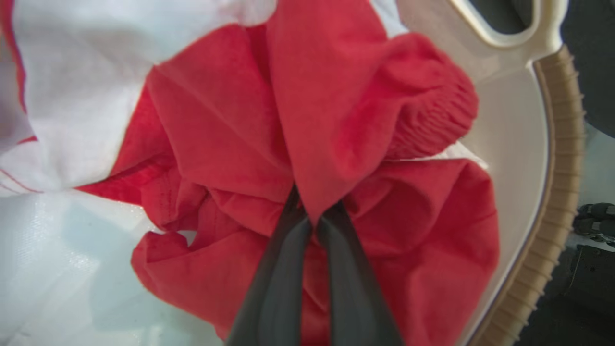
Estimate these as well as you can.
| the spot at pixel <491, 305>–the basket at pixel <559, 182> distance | 6.2 cm |
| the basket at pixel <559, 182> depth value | 9.8 cm |
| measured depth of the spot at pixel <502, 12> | 25.2 cm |
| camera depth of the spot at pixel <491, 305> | 9.9 cm |
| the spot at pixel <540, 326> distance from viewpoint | 26.4 cm |
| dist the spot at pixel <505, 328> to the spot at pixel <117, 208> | 20.6 cm |
